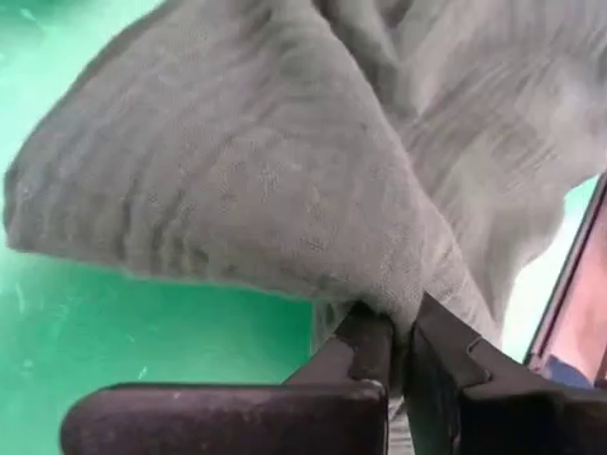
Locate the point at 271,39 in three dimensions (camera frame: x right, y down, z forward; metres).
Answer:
(-0.009, -0.052, 0.115)

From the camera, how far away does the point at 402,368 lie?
8.4cm

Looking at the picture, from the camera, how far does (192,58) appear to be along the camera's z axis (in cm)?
10.7

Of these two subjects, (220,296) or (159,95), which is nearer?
(159,95)

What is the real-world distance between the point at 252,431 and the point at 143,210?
0.070m

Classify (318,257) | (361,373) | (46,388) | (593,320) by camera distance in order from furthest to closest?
(593,320) → (46,388) → (318,257) → (361,373)

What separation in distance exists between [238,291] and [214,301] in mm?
10

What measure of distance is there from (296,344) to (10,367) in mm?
99

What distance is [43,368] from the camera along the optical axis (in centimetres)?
14.0

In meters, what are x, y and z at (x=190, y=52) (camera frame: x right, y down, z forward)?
(-0.029, -0.045, 0.108)

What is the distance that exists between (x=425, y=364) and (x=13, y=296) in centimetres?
13.2

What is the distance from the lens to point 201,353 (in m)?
0.162

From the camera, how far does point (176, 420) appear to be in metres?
0.037

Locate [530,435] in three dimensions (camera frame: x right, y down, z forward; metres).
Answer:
(0.021, 0.019, 0.035)

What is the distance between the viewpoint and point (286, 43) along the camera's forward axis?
0.114 m

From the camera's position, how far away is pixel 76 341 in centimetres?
14.4

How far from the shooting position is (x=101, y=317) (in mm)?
148

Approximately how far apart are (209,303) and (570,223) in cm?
26.3

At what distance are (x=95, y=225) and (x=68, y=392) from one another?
7.9 centimetres

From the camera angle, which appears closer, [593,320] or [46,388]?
[46,388]

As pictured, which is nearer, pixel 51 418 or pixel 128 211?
pixel 128 211

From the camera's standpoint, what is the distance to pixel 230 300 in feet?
0.553

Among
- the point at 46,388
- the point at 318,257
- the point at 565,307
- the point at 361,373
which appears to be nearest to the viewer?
the point at 361,373
